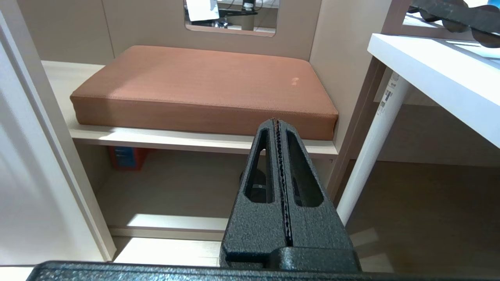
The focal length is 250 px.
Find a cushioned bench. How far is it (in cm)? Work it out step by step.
Pixel: (203, 83)
Opposite edges: (83, 83), (330, 99)
Size in the image = √((330 - 83)² + (99 - 83)²) = 248 px
Actual size ≈ 65.6 cm
Depth = focal length × actual size / size in the image = 250 × 65.6 / 248 = 66.1 cm
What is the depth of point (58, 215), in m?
0.64
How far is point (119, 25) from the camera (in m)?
0.90
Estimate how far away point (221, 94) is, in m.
0.66
